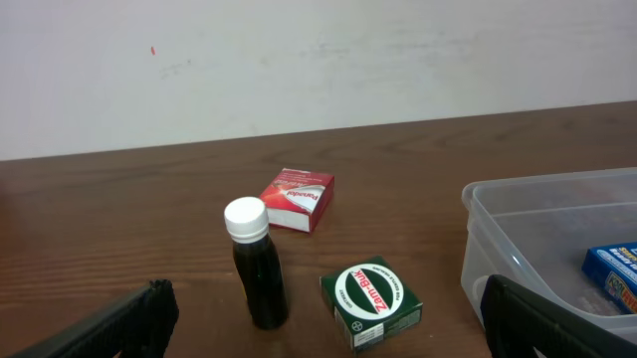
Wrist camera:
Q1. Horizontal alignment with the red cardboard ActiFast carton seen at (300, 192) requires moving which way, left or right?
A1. Left

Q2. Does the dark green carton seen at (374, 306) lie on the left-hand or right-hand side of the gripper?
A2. Right

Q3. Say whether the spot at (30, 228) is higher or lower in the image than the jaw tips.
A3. Higher

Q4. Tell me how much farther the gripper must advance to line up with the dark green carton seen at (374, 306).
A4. 11.1 cm

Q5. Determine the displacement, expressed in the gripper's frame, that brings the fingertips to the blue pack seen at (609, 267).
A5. Right 23.5 cm, down 10.7 cm and forward 13.3 cm

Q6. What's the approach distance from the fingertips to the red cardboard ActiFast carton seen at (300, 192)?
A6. 26.3 cm

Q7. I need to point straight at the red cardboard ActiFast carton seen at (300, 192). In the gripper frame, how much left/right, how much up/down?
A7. Left 2.5 cm and down 10.8 cm

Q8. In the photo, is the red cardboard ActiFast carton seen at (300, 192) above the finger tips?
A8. Yes

